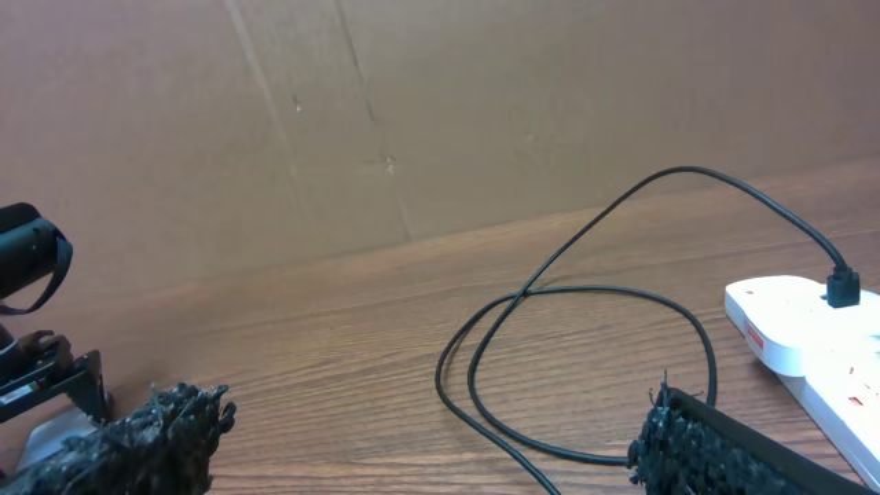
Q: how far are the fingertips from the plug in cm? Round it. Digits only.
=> 29
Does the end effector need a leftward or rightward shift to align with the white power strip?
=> right
